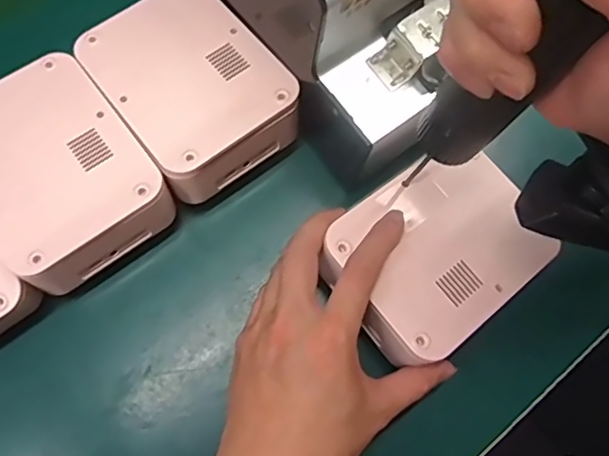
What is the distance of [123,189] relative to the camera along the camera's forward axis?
1.049 ft

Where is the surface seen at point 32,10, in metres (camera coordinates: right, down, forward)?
(-0.213, -0.170, 0.434)

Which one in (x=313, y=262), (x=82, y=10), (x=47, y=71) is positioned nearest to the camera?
(x=313, y=262)

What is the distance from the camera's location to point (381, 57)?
327 millimetres

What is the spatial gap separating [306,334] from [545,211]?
5.10 inches

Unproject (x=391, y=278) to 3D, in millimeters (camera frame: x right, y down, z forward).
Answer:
(49, 29, 318)

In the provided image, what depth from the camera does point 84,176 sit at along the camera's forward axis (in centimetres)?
32.3

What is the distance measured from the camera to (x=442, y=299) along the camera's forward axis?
12.51 inches

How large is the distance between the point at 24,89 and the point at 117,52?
0.061 metres

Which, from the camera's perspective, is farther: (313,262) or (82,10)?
(82,10)

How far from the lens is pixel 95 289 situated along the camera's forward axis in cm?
36.4

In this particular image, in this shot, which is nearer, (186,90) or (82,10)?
(186,90)

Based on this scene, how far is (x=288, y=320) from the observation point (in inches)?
11.53

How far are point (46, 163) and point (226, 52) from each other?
12.8cm

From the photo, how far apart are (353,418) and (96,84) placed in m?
0.249

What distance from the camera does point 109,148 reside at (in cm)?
33.0

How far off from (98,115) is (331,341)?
0.196m

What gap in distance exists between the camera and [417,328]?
0.309 meters

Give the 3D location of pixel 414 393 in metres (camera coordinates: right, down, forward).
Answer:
(0.063, 0.094, 0.316)

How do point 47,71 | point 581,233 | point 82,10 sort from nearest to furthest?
point 581,233, point 47,71, point 82,10

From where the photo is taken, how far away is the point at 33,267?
11.92 inches

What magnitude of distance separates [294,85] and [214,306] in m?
0.151

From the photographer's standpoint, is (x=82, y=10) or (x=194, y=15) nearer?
(x=194, y=15)
